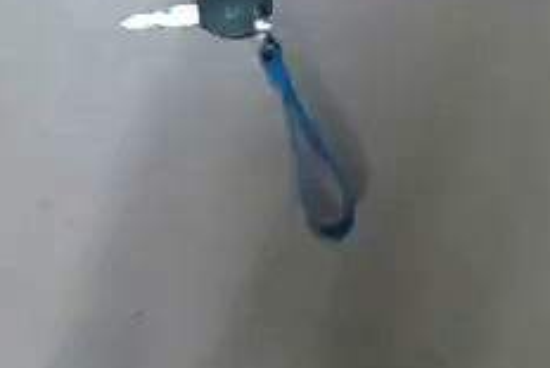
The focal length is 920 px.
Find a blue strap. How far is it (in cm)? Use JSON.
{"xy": [325, 191], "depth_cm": 43.2}
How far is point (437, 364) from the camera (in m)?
0.446
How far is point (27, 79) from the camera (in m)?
0.421
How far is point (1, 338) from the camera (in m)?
0.439
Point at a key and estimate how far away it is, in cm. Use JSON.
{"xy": [235, 10], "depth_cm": 41.6}
